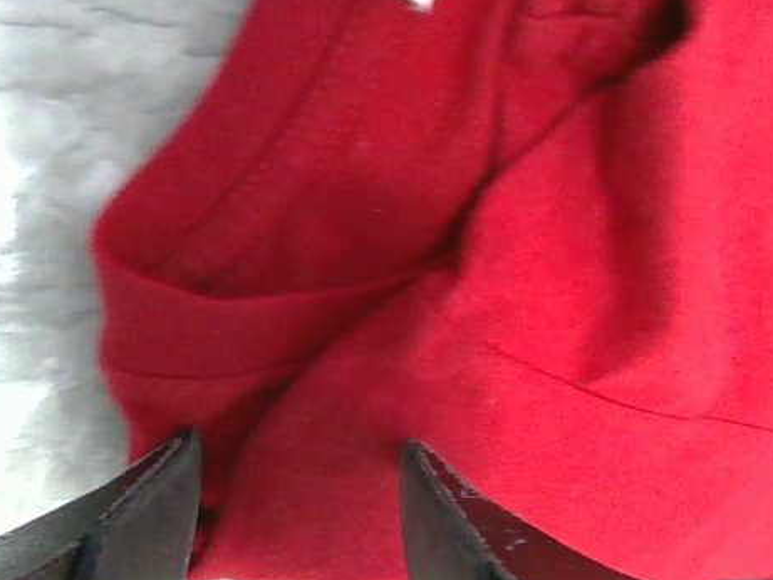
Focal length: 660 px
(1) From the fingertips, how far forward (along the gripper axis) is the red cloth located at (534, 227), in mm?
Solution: The red cloth located at (534, 227) is 27 mm ahead.
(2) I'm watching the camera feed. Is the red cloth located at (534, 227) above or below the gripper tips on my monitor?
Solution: In the camera image, the red cloth located at (534, 227) is above the gripper tips.
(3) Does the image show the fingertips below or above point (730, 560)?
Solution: In the image, the fingertips are above point (730, 560).
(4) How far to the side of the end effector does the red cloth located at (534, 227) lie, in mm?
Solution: Approximately 48 mm right.
